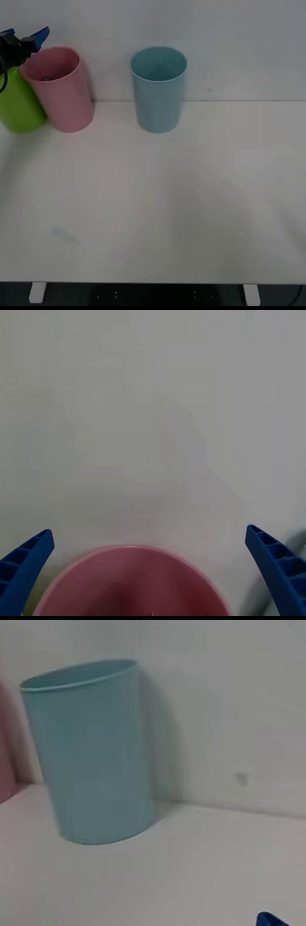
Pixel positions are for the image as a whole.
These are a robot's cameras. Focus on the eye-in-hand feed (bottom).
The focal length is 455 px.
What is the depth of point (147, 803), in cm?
60.7
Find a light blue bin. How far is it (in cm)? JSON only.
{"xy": [91, 753], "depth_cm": 53.4}
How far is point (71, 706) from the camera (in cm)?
50.7
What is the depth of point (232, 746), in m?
0.574
